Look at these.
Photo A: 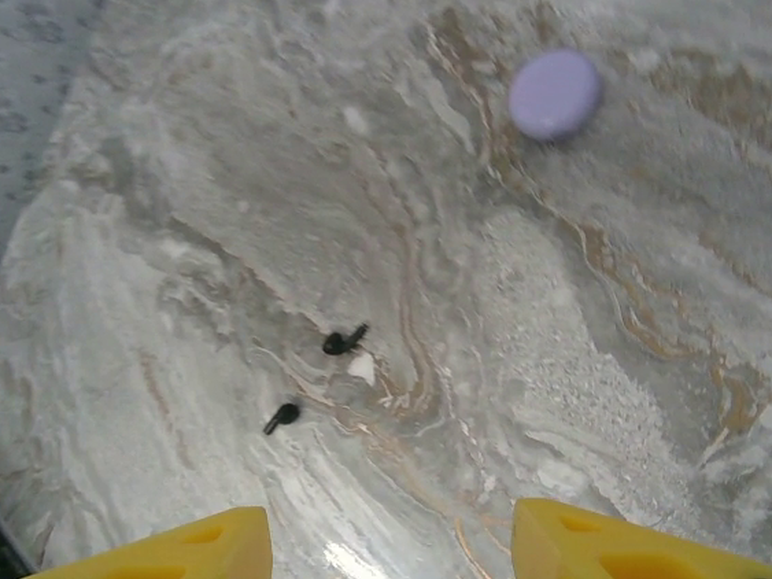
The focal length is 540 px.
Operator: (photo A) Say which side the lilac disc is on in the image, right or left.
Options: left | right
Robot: right
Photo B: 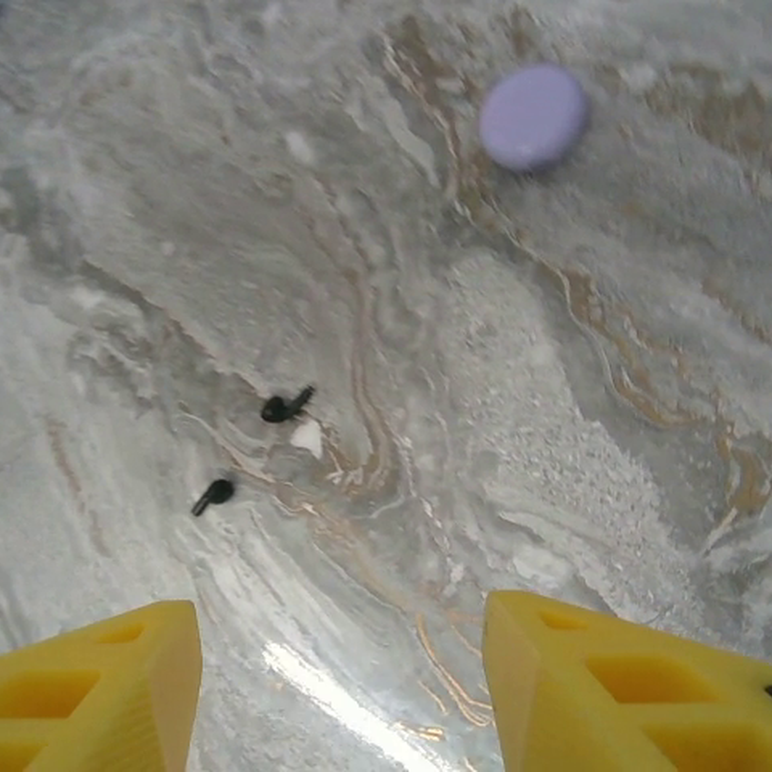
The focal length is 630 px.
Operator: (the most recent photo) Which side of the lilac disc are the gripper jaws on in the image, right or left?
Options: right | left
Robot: left
